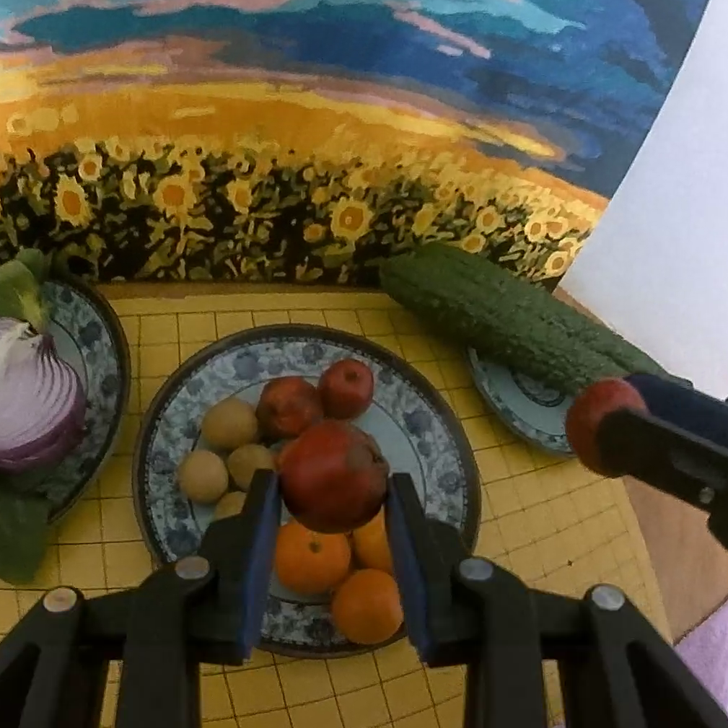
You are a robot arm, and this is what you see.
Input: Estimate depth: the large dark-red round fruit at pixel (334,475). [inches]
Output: 4.3 in.
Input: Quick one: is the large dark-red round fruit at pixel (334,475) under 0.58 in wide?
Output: No.
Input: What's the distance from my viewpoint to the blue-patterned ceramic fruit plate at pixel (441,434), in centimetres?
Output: 24.5 cm.
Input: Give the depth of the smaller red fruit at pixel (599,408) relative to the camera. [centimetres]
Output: 11.6 cm.
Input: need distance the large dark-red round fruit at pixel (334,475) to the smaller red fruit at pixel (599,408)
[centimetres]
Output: 8.3 cm.
